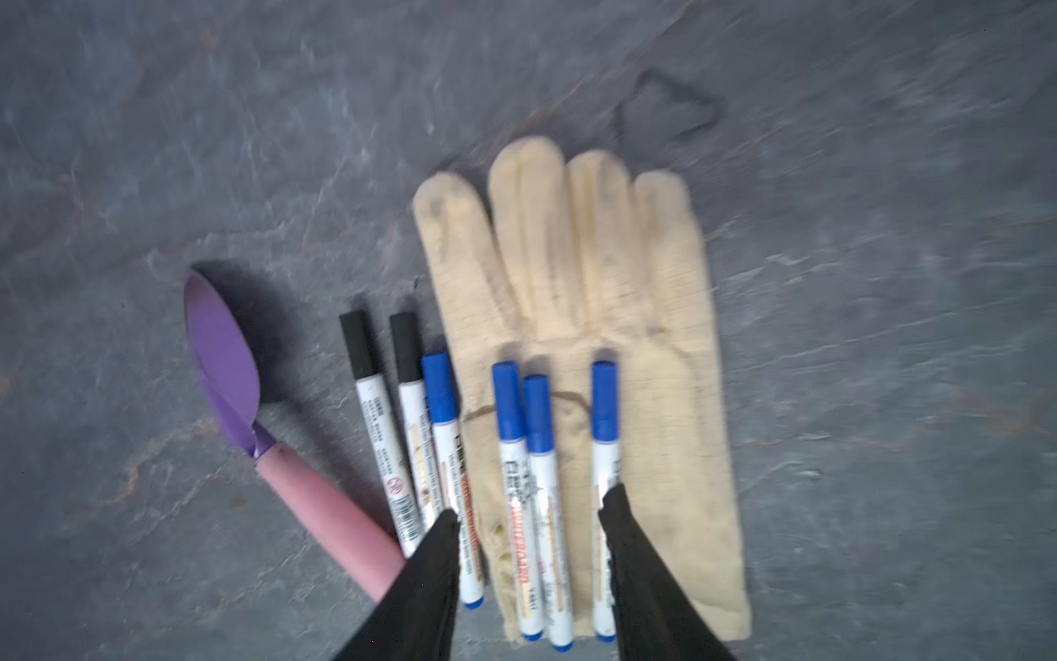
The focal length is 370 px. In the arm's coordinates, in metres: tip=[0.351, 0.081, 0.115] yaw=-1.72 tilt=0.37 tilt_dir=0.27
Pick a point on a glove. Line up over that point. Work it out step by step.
Glove: at (659, 274)
Where the gripper would land: (560, 399)
Gap right in the image ~ 0.044 m
Gap up in the image ~ 0.059 m
Image right, in the arm's axes = (cos(yaw), sin(yaw)) = (cos(-1.72), sin(-1.72)) = (-0.149, -0.989)
Image up, in the arm's axes = (-sin(yaw), cos(yaw)) = (0.989, -0.149)
Move = gap right * image right + gap up * image up = 0.044 * (-0.149, -0.989) + 0.059 * (0.989, -0.149) = (0.052, -0.052) m
Goal = tip + move = (0.351, 0.081) + (0.052, -0.052) = (0.403, 0.029) m
Length of the move = sqrt(0.052**2 + (-0.052)**2) = 0.074 m
Lined up to begin with (within 0.02 m)? 0.074 >= 0.02, so no
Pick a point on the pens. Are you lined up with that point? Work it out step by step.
Pens: at (543, 491)
Where the gripper would land: (560, 399)
Gap right in the image ~ -0.007 m
Gap up in the image ~ -0.040 m
Image right, in the arm's axes = (cos(yaw), sin(yaw)) = (cos(-1.72), sin(-1.72)) = (-0.149, -0.989)
Image up, in the arm's axes = (-sin(yaw), cos(yaw)) = (0.989, -0.149)
Move = gap right * image right + gap up * image up = -0.007 * (-0.149, -0.989) + (-0.040) * (0.989, -0.149) = (-0.039, 0.013) m
Goal = tip + move = (0.351, 0.081) + (-0.039, 0.013) = (0.312, 0.094) m
Length of the move = sqrt((-0.039)**2 + 0.013**2) = 0.041 m
Lined up (within 0.02 m)? 0.041 >= 0.02, so no
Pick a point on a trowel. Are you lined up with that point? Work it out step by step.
Trowel: at (224, 348)
Where the gripper would land: (560, 399)
Gap right in the image ~ -0.173 m
Gap up in the image ~ 0.022 m
Image right, in the arm's axes = (cos(yaw), sin(yaw)) = (cos(-1.72), sin(-1.72)) = (-0.149, -0.989)
Image up, in the arm's axes = (-sin(yaw), cos(yaw)) = (0.989, -0.149)
Move = gap right * image right + gap up * image up = -0.173 * (-0.149, -0.989) + 0.022 * (0.989, -0.149) = (0.048, 0.168) m
Goal = tip + move = (0.351, 0.081) + (0.048, 0.168) = (0.399, 0.249) m
Length of the move = sqrt(0.048**2 + 0.168**2) = 0.175 m
Lined up (within 0.02 m)? 0.175 >= 0.02, so no
